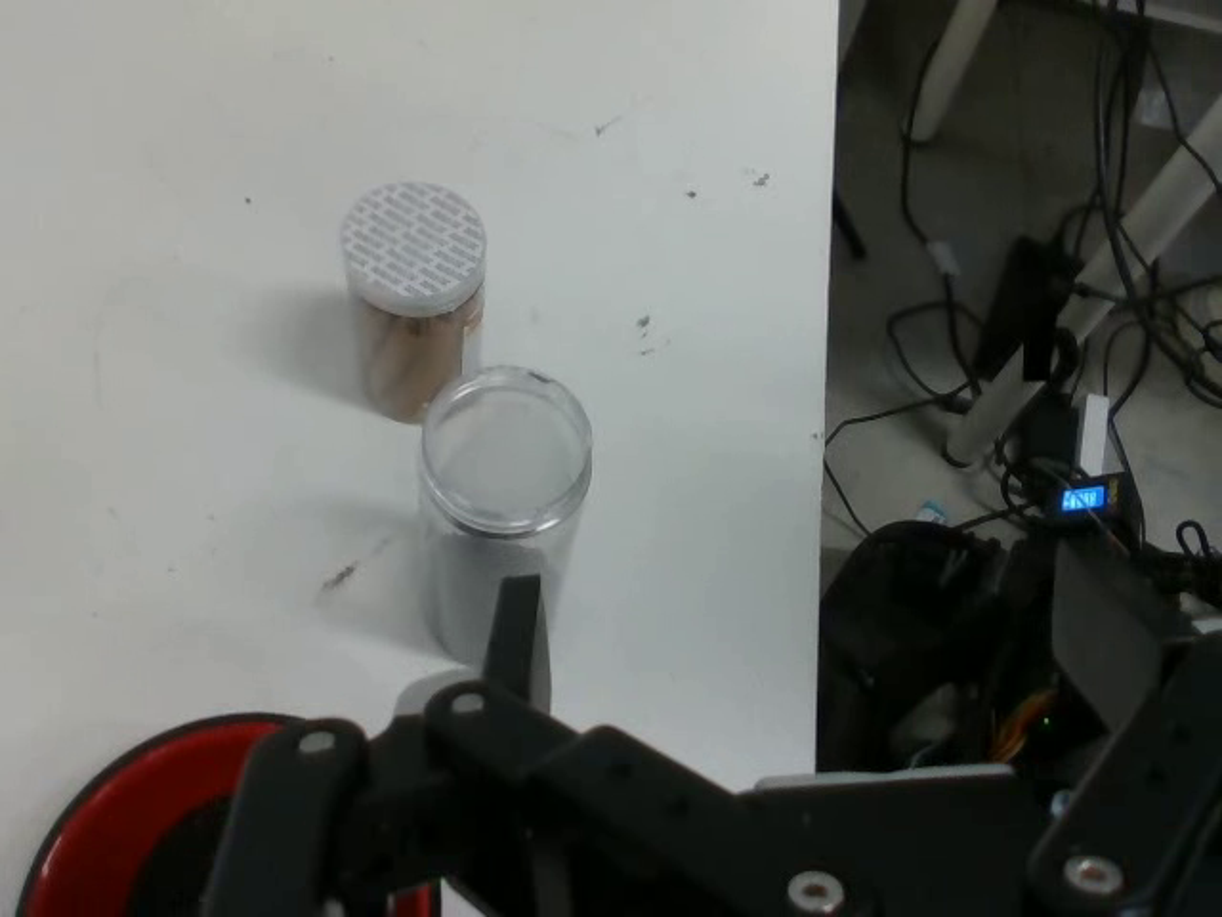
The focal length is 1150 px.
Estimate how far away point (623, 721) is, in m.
0.550
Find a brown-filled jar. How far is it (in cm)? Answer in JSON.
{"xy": [413, 239], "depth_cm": 51.7}
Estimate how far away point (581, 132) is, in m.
0.713
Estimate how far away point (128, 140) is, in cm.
66.5
